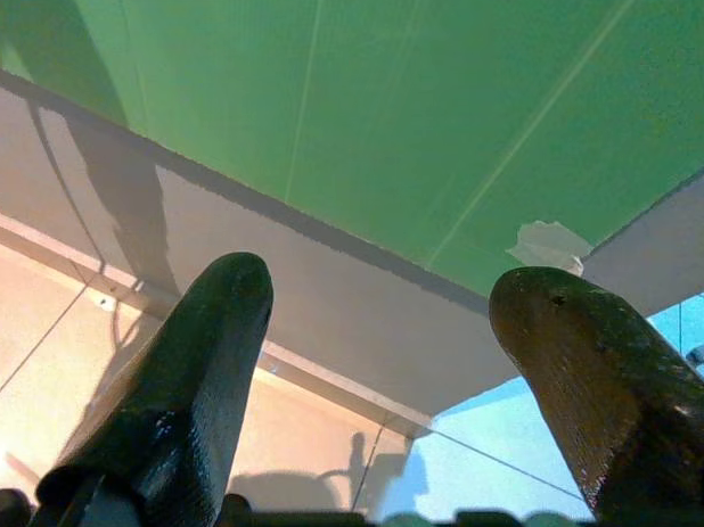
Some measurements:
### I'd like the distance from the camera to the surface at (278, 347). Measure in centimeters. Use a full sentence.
The range from the camera to the surface at (278, 347) is 67 centimeters.

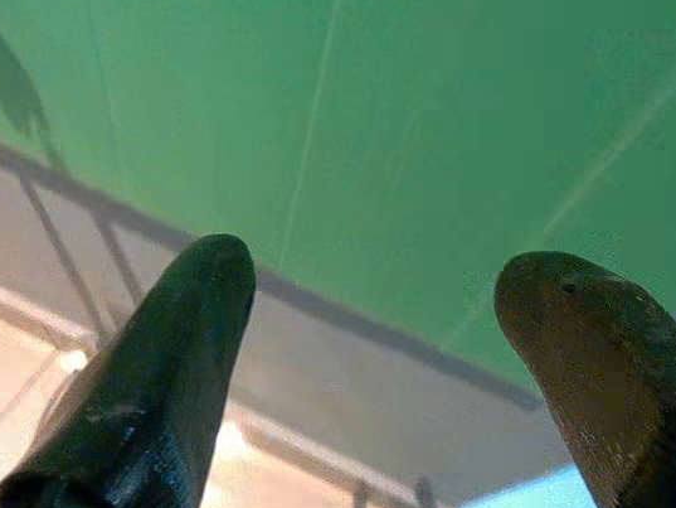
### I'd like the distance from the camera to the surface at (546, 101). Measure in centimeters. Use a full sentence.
The range from the camera to the surface at (546, 101) is 17 centimeters.

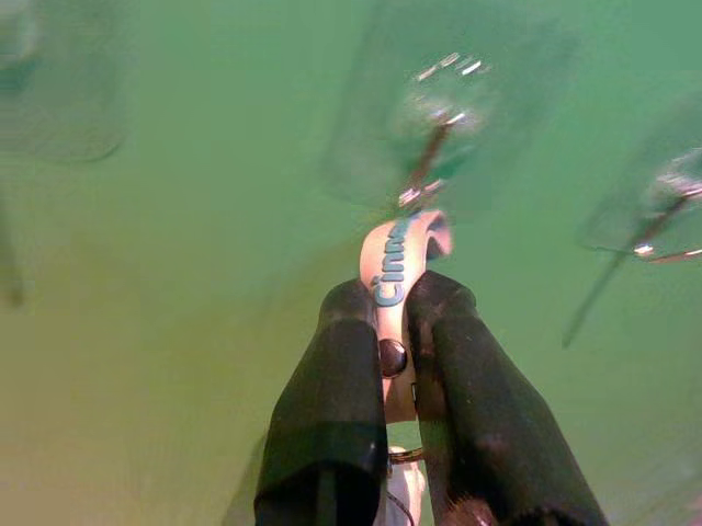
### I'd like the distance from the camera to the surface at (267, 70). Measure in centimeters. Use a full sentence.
The range from the camera to the surface at (267, 70) is 9 centimeters.

